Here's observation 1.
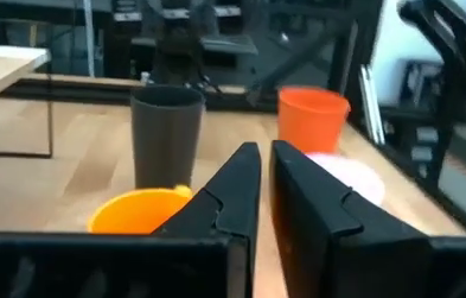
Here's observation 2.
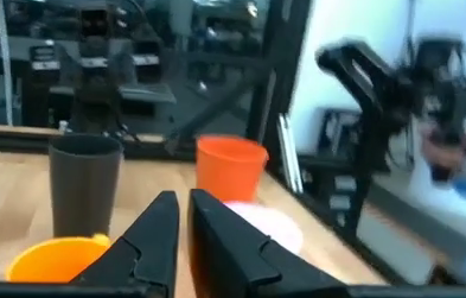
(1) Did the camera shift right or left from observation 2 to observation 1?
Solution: left
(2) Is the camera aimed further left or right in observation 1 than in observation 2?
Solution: left
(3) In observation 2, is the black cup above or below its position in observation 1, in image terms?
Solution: below
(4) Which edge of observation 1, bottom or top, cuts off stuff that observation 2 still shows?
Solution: top
